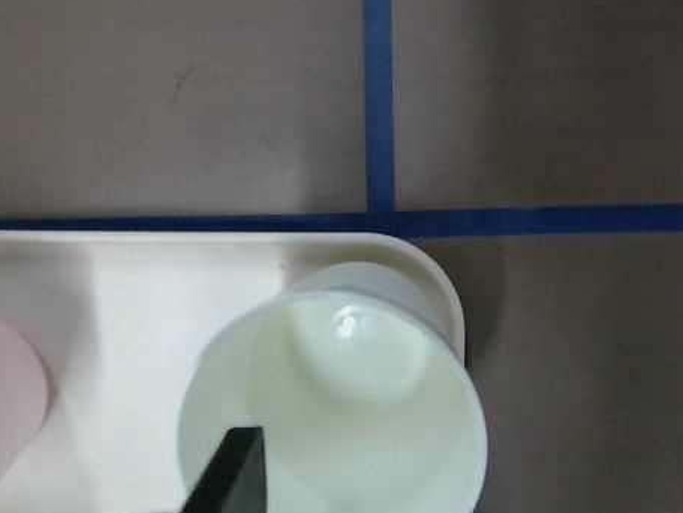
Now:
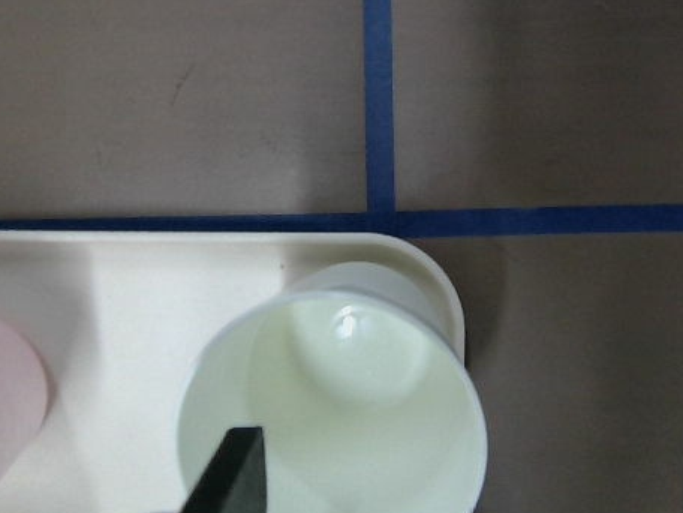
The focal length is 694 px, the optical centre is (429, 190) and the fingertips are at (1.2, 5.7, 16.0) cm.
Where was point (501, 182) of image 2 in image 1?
[501, 182]
